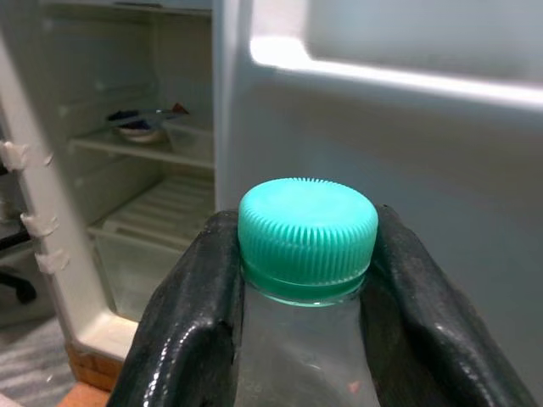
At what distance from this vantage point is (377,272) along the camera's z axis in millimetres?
68

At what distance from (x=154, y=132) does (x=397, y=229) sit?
0.557 m

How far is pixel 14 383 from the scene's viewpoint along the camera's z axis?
876 millimetres

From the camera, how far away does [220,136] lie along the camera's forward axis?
0.759 feet

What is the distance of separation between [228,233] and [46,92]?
23.87 inches

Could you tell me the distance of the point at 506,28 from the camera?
16.0cm

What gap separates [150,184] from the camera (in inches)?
32.60

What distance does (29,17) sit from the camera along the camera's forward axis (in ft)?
1.631

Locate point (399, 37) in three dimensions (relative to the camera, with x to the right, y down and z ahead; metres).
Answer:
(0.075, -0.094, 0.195)

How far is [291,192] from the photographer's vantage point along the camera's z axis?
3.14 inches

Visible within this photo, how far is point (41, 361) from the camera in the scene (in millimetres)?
927

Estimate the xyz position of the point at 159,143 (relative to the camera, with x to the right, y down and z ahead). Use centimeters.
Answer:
(-18.4, -9.6, 57.5)

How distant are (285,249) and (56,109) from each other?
2.070 feet

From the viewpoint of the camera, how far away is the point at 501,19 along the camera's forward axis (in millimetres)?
160

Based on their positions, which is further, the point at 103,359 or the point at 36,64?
the point at 103,359

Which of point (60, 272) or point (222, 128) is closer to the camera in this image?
point (222, 128)

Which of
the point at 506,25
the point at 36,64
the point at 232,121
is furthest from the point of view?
the point at 36,64

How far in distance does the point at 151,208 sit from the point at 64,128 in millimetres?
218

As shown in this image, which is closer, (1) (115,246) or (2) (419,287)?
(2) (419,287)

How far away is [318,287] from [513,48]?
166mm

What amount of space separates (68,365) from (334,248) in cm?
110.5

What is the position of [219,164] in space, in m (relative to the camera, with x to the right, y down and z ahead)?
(-0.035, -0.026, 0.242)

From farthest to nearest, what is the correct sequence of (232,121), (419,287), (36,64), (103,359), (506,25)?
(103,359), (36,64), (232,121), (506,25), (419,287)
